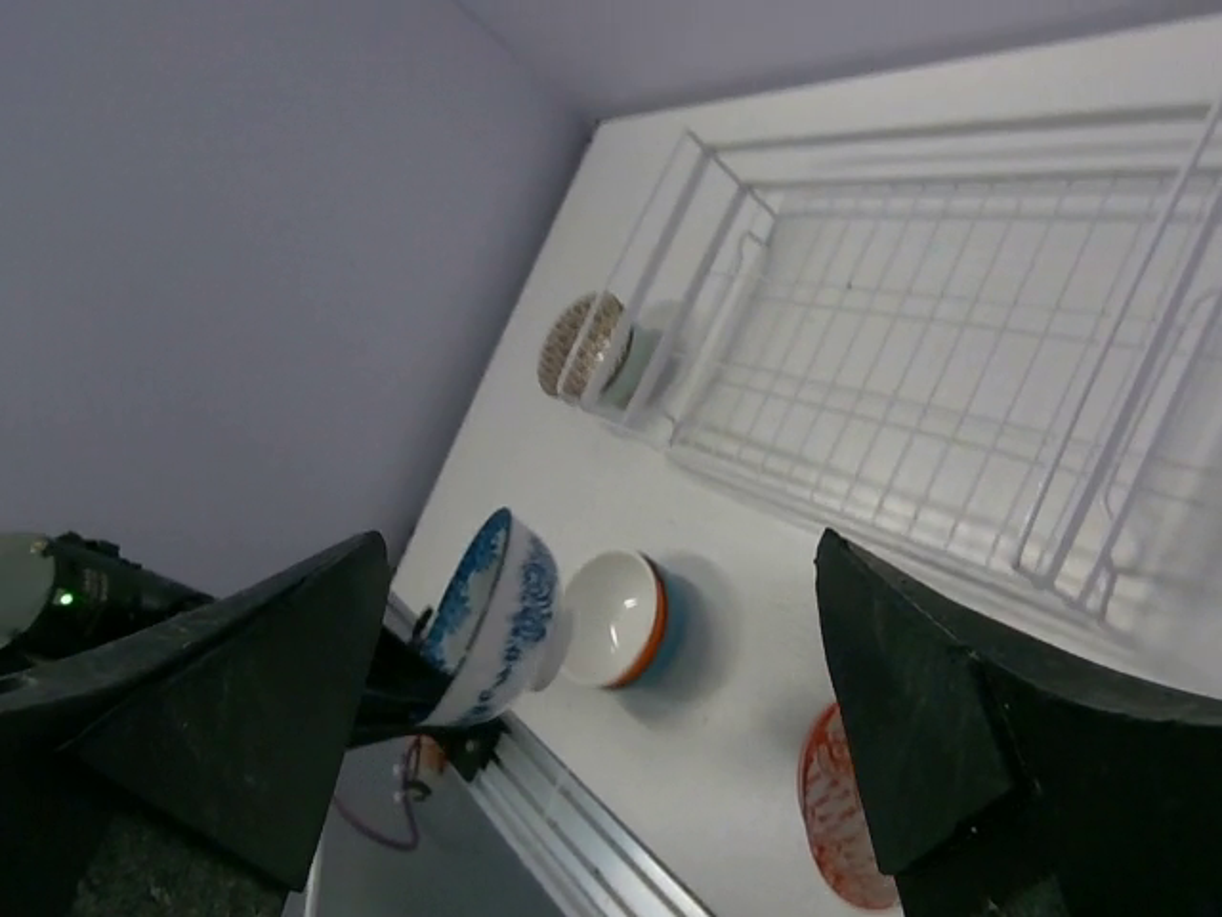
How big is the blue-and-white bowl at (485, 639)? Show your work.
Actual size ~ 10.4 cm
Edge pixels: (451, 725), (536, 538)
Apparent size = sqrt((536 - 451)**2 + (725 - 538)**2) = 205 px
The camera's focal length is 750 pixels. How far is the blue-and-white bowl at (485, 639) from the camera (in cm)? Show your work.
Distance from the camera = focal length * actual size / apparent size = 750 * 10.4 / 205 = 38.0 cm
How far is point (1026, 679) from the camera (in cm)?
7.7
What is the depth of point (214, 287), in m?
0.853
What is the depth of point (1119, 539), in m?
0.431
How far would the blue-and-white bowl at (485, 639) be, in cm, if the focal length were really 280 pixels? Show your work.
Distance from the camera = focal length * actual size / apparent size = 280 * 10.4 / 205 = 14.2 cm
